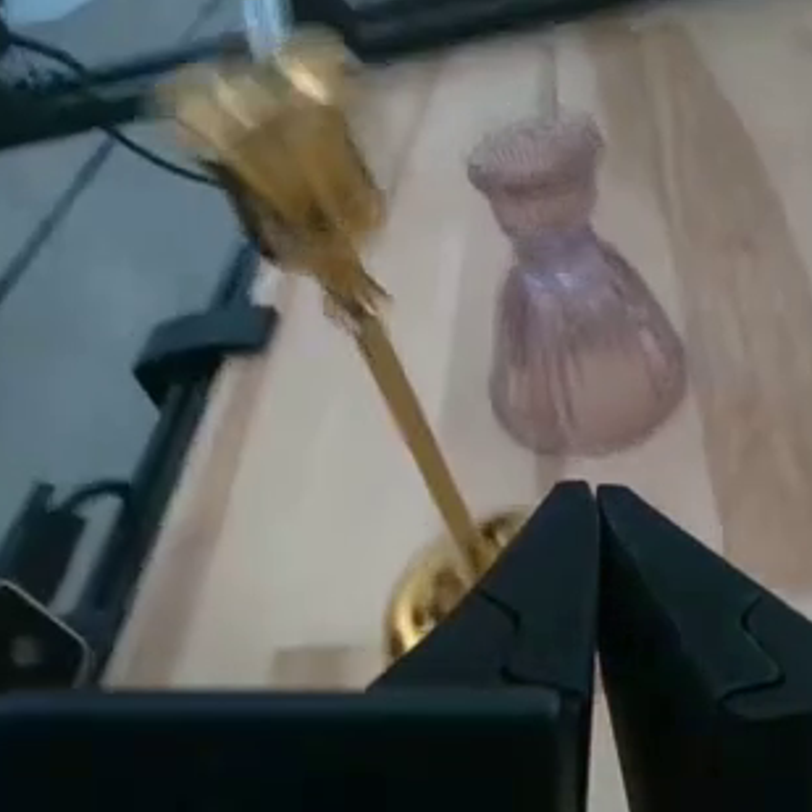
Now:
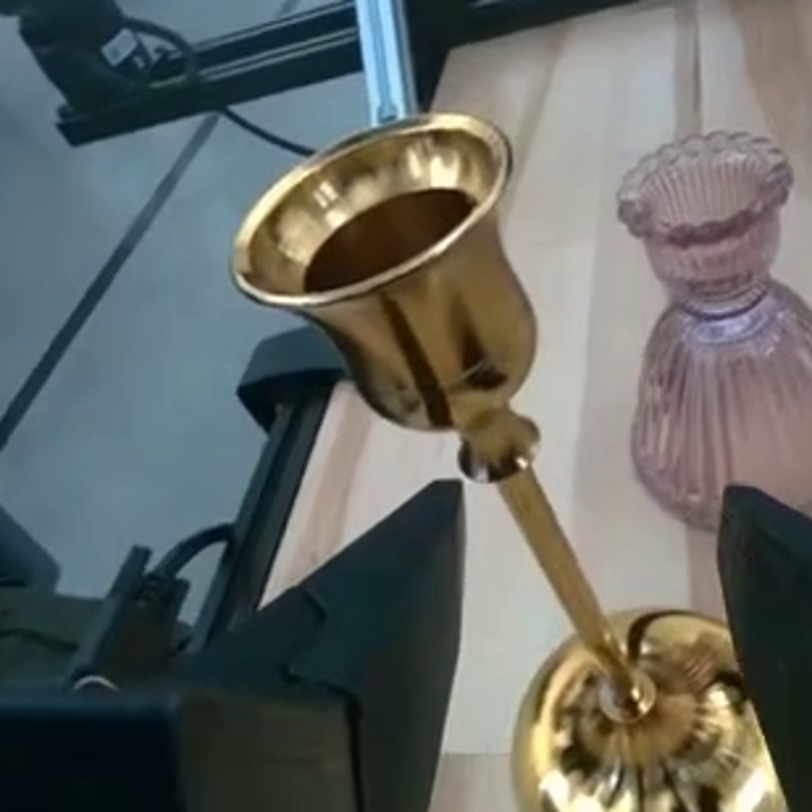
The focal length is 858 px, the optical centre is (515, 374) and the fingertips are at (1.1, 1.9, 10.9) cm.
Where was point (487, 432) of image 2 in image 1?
[343, 285]
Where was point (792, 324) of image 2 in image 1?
[615, 276]
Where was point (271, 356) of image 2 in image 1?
[166, 336]
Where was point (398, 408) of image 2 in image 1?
[273, 239]
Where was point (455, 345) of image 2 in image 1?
[309, 198]
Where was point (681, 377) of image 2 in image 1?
[525, 324]
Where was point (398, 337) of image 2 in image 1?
[269, 180]
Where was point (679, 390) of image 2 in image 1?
[523, 336]
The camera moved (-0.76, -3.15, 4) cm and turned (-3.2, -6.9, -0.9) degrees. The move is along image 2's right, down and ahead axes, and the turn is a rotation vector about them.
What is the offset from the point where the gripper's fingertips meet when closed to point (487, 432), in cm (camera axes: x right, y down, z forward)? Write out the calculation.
In image 1: (343, 285)
Lens distortion: small
With the camera's turn undone = (343, 285) rotated by (3.2, 6.9, 0.9) degrees = (449, 236)
Disparity in y = 236 - 432 = -196 px
Pixels from centre = 236 - 374 = -138 px
Depth = (focal length · move down - pixels from centre · move ahead) / disparity = (858 · (-3.15) - (-138) · 4) / (-196) = (-2702.7 - (-552)) / (-196) = -2150.7 / (-196) = 11.0 cm
Right of the camera = (x - centre x) · depth / focal length = (487 - 515) · 11.0 / 858 = -0.4 cm
Down from the camera = (y - centre y) · depth / focal length = (432 - 374) · 11.0 / 858 = 0.7 cm
From the fingertips = (right, down, depth) - fingertips = (-0.4, 0.7, 11.0) - (1.1, 1.9, 10.9) = (-1.5, -1.2, 0.1) cm
Is that point where the fingertips would close? maybe
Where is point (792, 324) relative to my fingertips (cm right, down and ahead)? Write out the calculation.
In image 1: (615, 276)
Lens distortion: small
With the camera's turn undone = (615, 276) rotated by (3.2, 6.9, 0.9) degrees = (725, 227)
Disparity in y = 227 - 324 = -97 px
Pixels from centre = 227 - 374 = -147 px
Depth = (focal length · move down - pixels from centre · move ahead) / disparity = (858 · (-3.15) - (-147) · 4) / (-97) = (-2702.7 - (-588)) / (-97) = -2114.7 / (-97) = 21.8 cm
Right of the camera = (x - centre x) · depth / focal length = (792 - 515) · 21.8 / 858 = 7.0 cm
Down from the camera = (y - centre y) · depth / focal length = (324 - 374) · 21.8 / 858 = -1.3 cm
From the fingertips = (right, down, depth) - fingertips = (7.0, -1.3, 21.8) - (1.1, 1.9, 10.9) = (5.9, -3.2, 10.9) cm
Is that point where the fingertips would close? no
